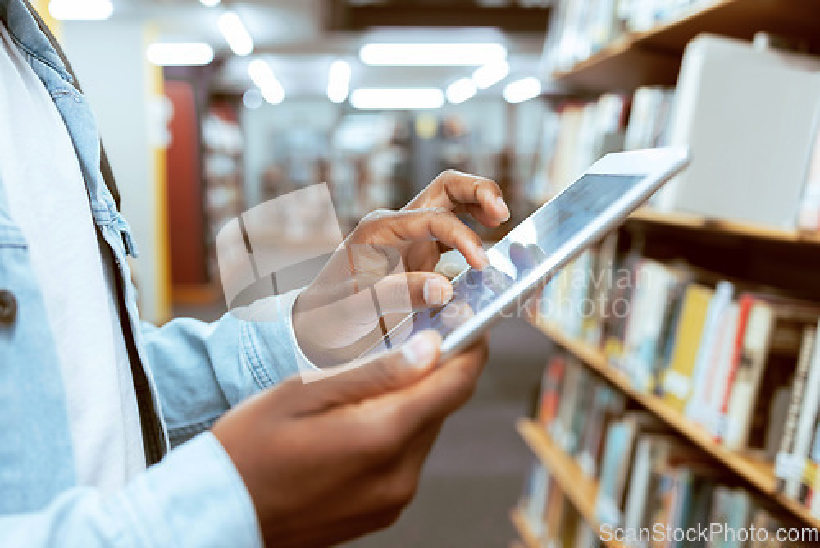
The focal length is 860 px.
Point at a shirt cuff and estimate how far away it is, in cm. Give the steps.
Pixel: (274, 340)
Edge pixels: (268, 299), (281, 381)
Size in the image = √((281 − 268)² + (381 − 299)²) = 83 px
Actual size ≈ 6.9 cm
Depth = focal length × actual size ÷ size in the image = 860 × 6.9 ÷ 83 = 71.5 cm
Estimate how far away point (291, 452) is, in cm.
48.7
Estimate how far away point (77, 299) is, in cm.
59.1
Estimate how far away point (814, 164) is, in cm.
91.7
